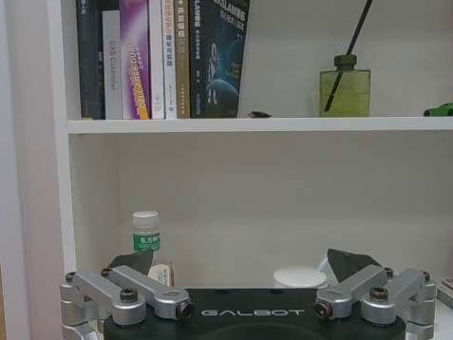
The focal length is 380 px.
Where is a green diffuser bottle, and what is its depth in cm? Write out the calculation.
Pixel: (346, 85)
Endpoints: (320, 85), (369, 85)
Span in the image = 369 - 320 = 49 px
Actual span ~ 8.7 cm
Depth = focal length * actual span / span in the image = 380 * 8.7 / 49 = 67.5 cm
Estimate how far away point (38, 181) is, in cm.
78.0
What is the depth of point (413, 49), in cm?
74.3
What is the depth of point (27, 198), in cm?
78.4
